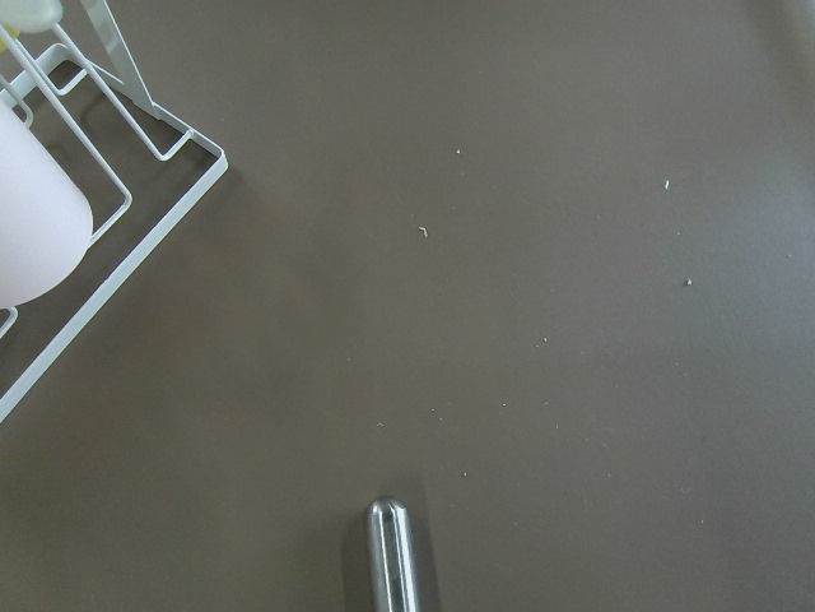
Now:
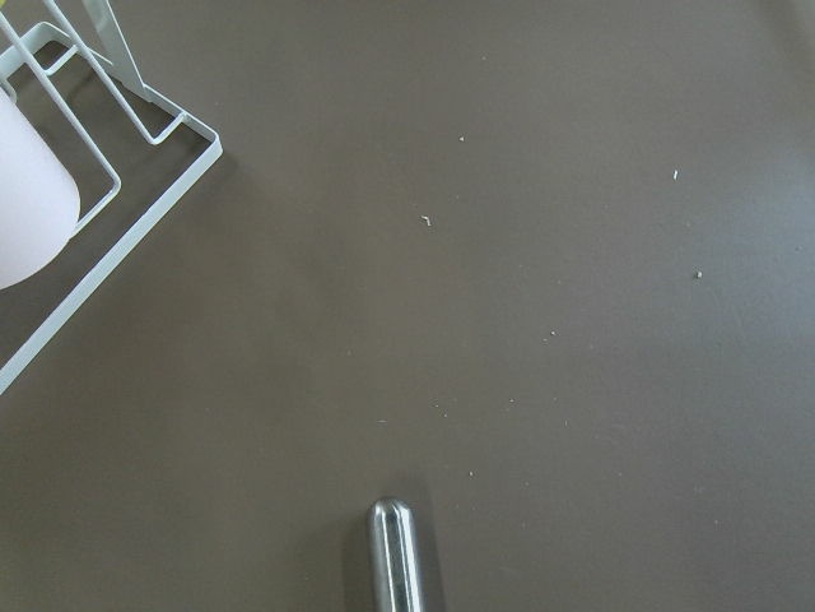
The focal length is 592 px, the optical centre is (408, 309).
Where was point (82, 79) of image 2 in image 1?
[92, 99]
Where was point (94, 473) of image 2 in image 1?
[108, 473]
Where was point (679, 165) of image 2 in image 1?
[671, 175]
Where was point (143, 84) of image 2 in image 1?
[152, 103]
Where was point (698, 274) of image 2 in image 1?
[688, 282]
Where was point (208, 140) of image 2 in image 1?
[214, 156]
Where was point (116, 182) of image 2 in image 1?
[127, 198]
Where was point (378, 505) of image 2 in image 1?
[376, 504]
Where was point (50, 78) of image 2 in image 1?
[61, 99]
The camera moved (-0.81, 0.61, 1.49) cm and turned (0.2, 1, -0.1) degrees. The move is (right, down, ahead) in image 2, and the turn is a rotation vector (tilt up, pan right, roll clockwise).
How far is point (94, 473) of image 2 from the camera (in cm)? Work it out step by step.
Same point in image 1: (108, 473)
Lens distortion: small
Without the rotation = (108, 473) rotated by (-0.2, -1, 0.1) degrees = (94, 476)
Parallax in y = 476 - 473 = 3 px, too small to triangulate
Depth ≈ 29.5 cm
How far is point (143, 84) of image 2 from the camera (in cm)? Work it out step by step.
Same point in image 1: (152, 103)
Lens distortion: small
Without the rotation = (152, 103) rotated by (-0.2, -1, 0.1) degrees = (140, 103)
Parallax in y = 103 - 84 = 19 px
Pixels from centre = 103 - 309 = -206 px
Depth = (focal length × move down - pixels from centre × move ahead) / parallax = (592 × 0.61 - (-206) × 1.49) / 19 = (361.12 - (-306.94)) / 19 = 668.06 / 19 = 35.2 cm
